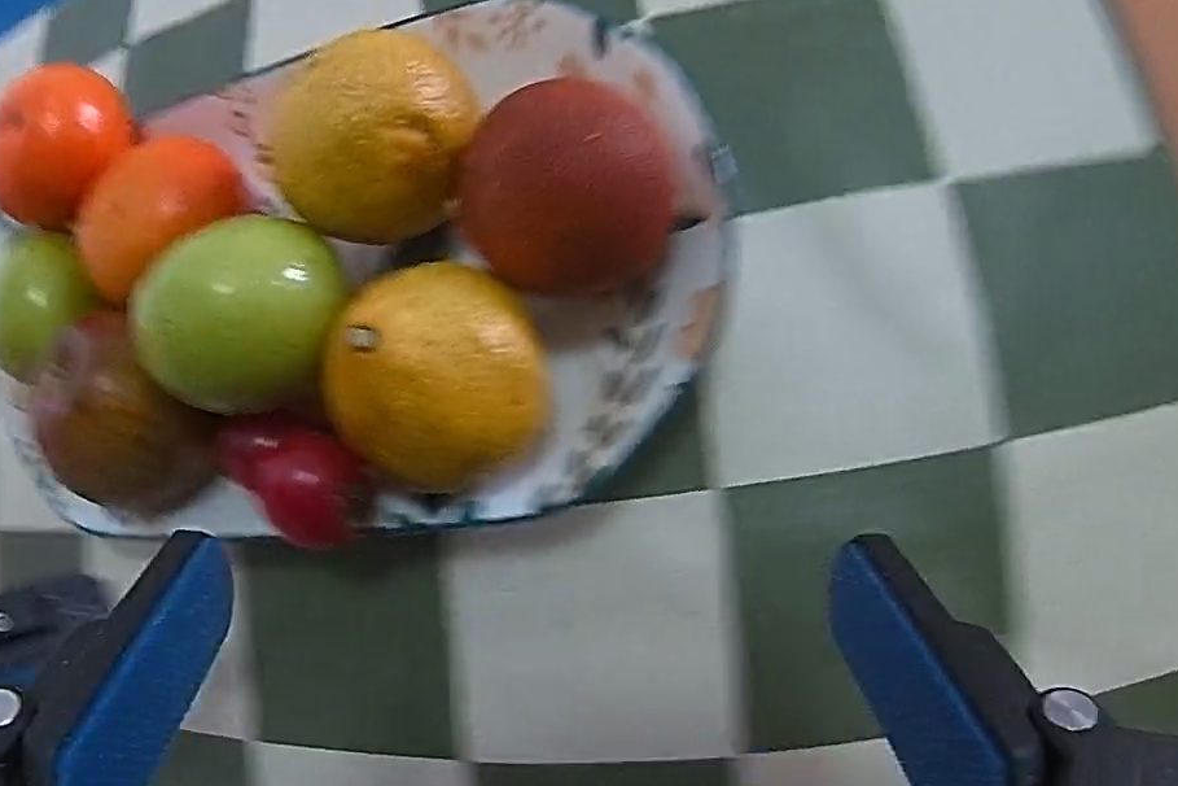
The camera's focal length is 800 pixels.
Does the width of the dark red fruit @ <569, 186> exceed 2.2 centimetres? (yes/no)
Yes
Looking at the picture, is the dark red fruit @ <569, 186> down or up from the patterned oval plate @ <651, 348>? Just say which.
Up
